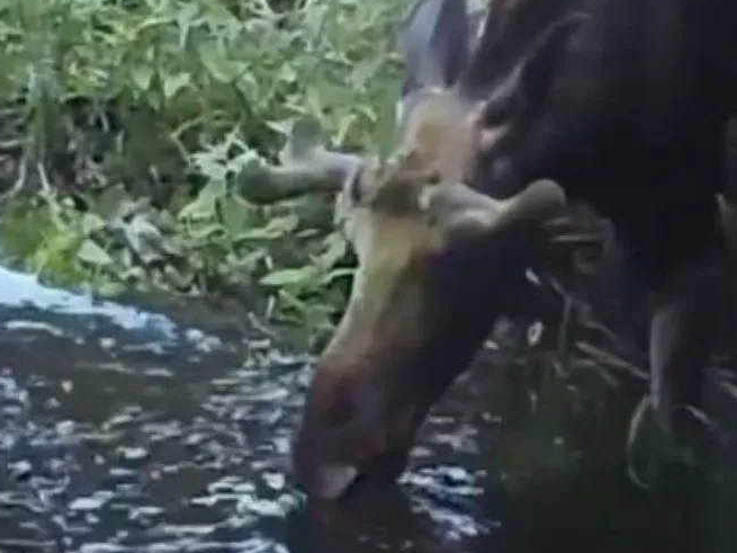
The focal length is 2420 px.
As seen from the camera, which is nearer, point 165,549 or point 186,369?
point 165,549

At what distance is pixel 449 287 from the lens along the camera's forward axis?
14.4ft

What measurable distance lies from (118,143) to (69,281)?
97cm

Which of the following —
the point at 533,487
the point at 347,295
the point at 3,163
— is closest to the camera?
the point at 533,487

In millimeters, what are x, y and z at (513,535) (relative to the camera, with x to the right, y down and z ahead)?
(290, 518, 4890)

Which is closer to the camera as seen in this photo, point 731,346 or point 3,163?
point 731,346

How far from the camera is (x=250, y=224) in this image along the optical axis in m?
6.96

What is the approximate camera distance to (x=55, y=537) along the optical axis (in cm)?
484

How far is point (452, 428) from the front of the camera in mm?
5447

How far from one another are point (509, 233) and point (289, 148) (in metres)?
0.63

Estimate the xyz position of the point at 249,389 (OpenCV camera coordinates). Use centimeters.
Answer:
(-29, 27, 585)

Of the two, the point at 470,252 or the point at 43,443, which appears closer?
the point at 470,252

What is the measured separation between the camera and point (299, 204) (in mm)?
6913

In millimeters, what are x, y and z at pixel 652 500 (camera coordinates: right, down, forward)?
(595, 470, 5141)

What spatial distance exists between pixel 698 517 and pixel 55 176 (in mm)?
3224

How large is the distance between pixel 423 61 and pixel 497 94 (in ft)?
0.78

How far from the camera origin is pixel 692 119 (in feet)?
16.2

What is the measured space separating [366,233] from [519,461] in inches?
42.8

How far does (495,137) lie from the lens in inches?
174

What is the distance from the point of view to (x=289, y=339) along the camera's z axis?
631 centimetres

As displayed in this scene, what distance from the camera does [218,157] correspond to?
720 cm

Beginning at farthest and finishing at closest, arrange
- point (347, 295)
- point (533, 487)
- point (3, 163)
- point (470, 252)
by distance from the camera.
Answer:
point (3, 163)
point (347, 295)
point (533, 487)
point (470, 252)

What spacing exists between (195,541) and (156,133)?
301 cm
